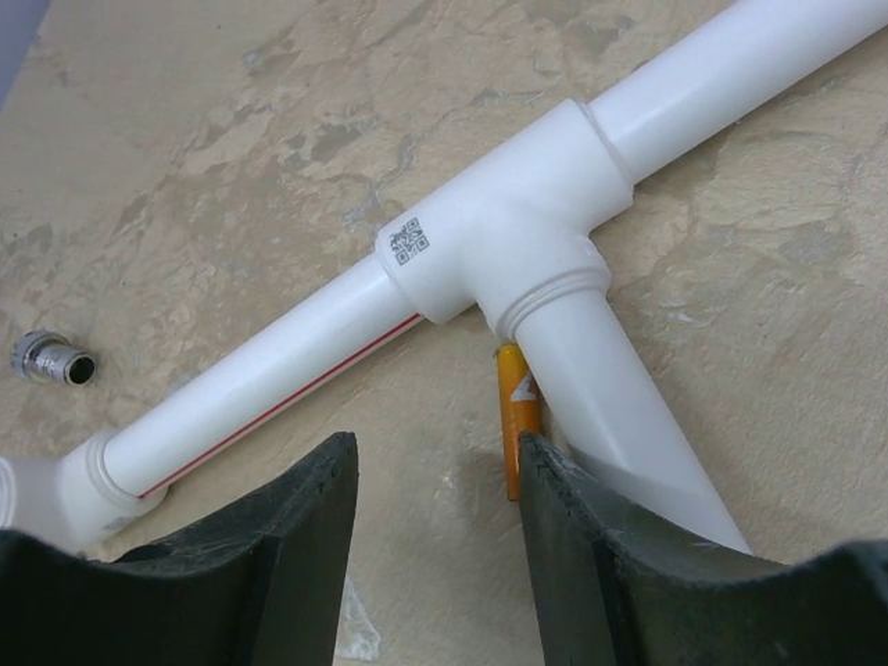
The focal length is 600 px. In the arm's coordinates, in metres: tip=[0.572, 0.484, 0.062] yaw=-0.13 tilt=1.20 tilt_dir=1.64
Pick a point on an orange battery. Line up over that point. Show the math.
Orange battery: pixel (515, 380)
Where the gripper would land: (485, 464)
Offset right in the picture ~ 0.015 m
Offset up in the picture ~ 0.019 m
Picture right, in the arm's axes = (cos(yaw), sin(yaw)) = (cos(-0.13), sin(-0.13)) = (0.992, -0.130)
Picture up, in the arm's axes = (-sin(yaw), cos(yaw)) = (0.130, 0.992)
Move = offset right * picture right + offset up * picture up = 0.015 * (0.992, -0.130) + 0.019 * (0.130, 0.992) = (0.017, 0.017) m
New position = tip + move = (0.572, 0.484) + (0.017, 0.017) = (0.589, 0.501) m
Distance to move = sqrt(0.017**2 + 0.017**2) = 0.024 m
Already lined up (within 0.02 m)? 0.024 >= 0.02, so no
